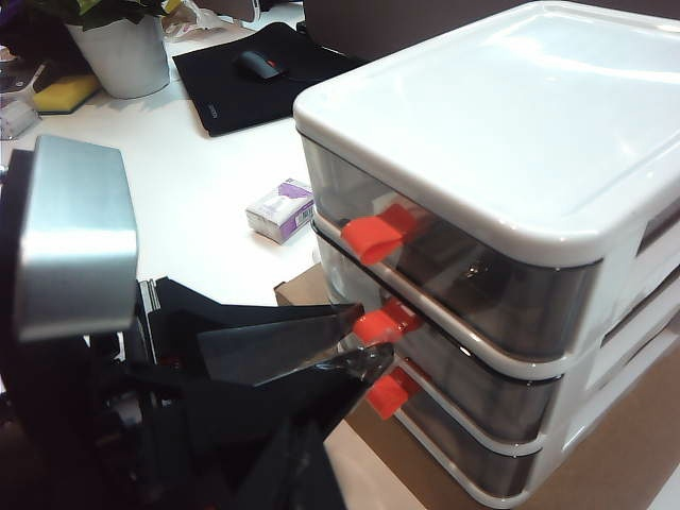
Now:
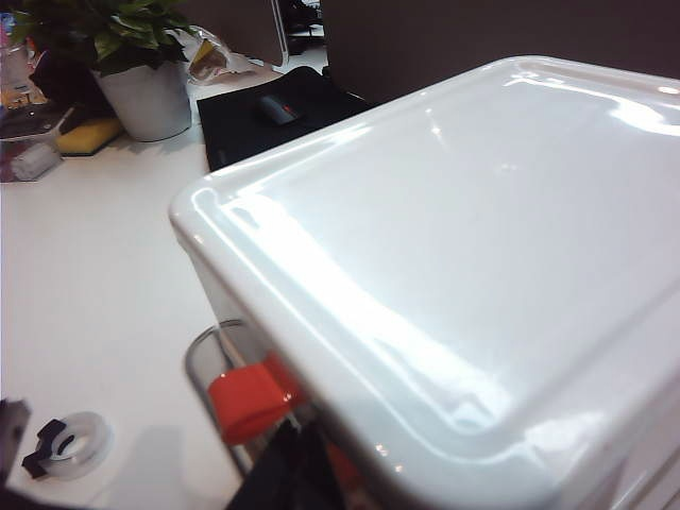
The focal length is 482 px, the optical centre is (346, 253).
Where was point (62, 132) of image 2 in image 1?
[36, 89]
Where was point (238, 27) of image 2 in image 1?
out of view
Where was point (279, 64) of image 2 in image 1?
[251, 20]
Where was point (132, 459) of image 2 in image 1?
hidden
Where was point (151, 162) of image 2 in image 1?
[136, 118]
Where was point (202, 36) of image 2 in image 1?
out of view
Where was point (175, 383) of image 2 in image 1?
hidden
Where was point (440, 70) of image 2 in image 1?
[422, 25]
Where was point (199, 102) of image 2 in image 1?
[175, 58]
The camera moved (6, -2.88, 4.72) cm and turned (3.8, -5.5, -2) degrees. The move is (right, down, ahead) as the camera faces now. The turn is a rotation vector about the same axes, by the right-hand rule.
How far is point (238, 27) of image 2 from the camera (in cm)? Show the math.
In image 1: out of view, so can't triangulate
Estimated depth ≈ 114.3 cm
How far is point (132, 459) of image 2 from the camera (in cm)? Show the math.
In image 1: hidden, so can't triangulate
Estimated depth ≈ 36.2 cm
